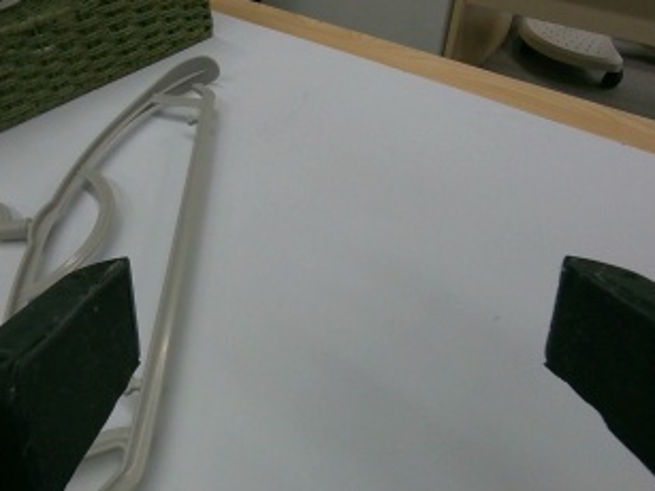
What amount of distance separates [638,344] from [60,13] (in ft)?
1.495

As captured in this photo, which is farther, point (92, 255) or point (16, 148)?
point (16, 148)

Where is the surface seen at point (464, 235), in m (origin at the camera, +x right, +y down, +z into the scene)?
(0.087, -0.006, 0.304)

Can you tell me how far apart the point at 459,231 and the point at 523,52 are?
1796mm

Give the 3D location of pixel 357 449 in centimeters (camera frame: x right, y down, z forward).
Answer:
(1.3, 9.2, 20.9)

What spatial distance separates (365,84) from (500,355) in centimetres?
29.0

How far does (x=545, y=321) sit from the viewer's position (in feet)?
0.854

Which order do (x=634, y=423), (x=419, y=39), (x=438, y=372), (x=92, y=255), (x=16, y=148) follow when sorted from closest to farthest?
(x=634, y=423) < (x=438, y=372) < (x=92, y=255) < (x=16, y=148) < (x=419, y=39)

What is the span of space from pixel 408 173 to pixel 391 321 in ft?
0.437

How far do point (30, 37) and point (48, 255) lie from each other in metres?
0.204

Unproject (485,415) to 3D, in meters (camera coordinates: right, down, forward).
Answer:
(0.074, 0.080, 0.223)

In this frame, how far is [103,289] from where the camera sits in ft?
0.256

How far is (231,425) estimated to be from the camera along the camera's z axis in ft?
0.702

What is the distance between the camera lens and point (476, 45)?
1.621 meters

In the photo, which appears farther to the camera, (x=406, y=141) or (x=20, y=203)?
(x=406, y=141)

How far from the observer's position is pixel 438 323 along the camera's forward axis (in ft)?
0.846

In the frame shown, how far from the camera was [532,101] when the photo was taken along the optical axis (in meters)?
0.457

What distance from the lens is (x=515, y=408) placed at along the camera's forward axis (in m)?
0.225

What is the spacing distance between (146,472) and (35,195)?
0.227m

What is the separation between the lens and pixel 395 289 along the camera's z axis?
273 millimetres

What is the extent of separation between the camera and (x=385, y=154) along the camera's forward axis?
1.190ft

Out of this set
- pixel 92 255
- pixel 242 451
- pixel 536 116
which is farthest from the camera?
pixel 536 116

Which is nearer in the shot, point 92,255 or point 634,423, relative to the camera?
point 634,423
